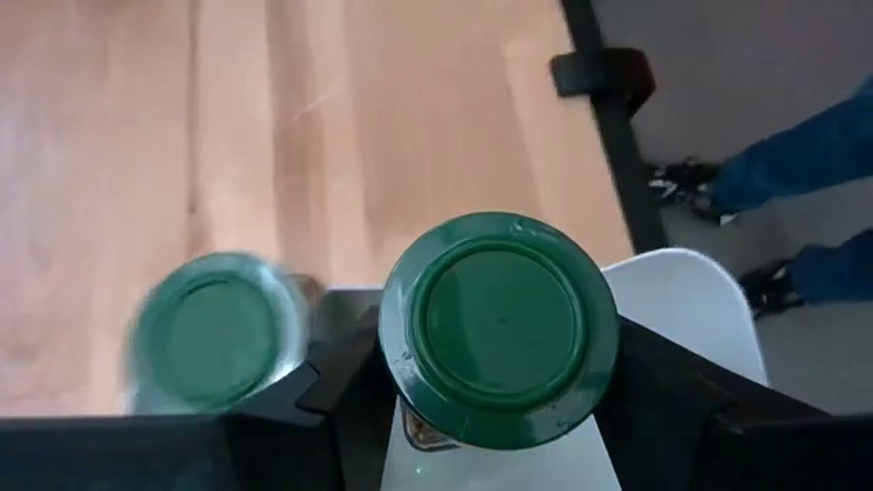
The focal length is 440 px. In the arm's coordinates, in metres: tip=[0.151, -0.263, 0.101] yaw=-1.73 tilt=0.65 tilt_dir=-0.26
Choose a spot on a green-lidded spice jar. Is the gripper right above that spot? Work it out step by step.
Green-lidded spice jar: pixel (498, 325)
Where the gripper would land: (481, 327)
Offset right in the picture: about -0.001 m
Offset up in the picture: about -0.003 m
Picture right, in the arm's axes = (cos(yaw), sin(yaw)) = (cos(-1.73), sin(-1.73)) = (-0.159, -0.987)
Picture up, in the arm's axes = (-sin(yaw), cos(yaw)) = (0.987, -0.159)
Move = offset right * picture right + offset up * picture up = -0.001 * (-0.159, -0.987) + (-0.003) * (0.987, -0.159) = (-0.003, 0.001) m
Goal = tip + move = (0.151, -0.263) + (-0.003, 0.001) = (0.148, -0.262) m
Distance to move = sqrt((-0.003)^2 + 0.001^2) = 0.003 m
Lined up (within 0.02 m)? 0.003 < 0.02, so yes
